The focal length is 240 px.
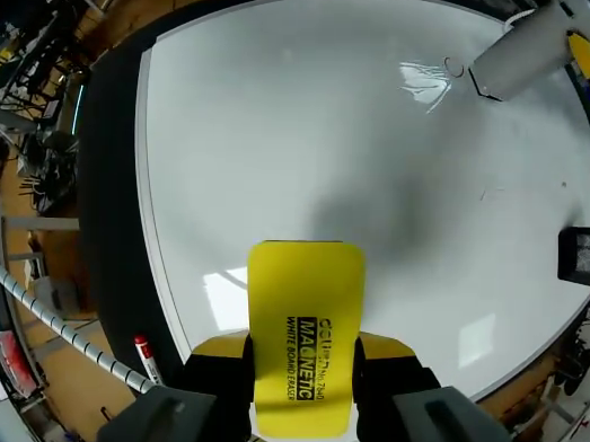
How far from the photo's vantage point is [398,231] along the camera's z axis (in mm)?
193

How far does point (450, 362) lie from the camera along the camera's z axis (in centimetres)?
18.4

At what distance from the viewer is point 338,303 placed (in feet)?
0.295

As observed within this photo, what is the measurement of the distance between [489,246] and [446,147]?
11.3cm

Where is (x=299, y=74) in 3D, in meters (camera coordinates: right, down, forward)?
(0.003, -0.144, 0.203)

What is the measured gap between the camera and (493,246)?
186 millimetres

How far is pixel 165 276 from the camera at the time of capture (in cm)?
20.4

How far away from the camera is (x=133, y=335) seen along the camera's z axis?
21.0 centimetres

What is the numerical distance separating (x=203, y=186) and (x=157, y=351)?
0.629ft

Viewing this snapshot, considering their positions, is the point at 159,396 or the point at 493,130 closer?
the point at 159,396

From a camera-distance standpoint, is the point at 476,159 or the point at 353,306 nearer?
the point at 353,306

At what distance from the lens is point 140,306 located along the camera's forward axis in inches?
8.17

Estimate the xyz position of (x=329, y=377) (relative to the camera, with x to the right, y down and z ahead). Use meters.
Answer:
(0.015, 0.068, 0.087)

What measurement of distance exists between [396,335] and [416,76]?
0.267m

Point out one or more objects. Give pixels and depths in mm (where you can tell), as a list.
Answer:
- eraser (308,334): 89 mm
- probe (524,51)

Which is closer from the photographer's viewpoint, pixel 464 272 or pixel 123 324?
pixel 464 272

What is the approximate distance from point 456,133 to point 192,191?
0.878ft

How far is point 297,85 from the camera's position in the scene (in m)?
0.203
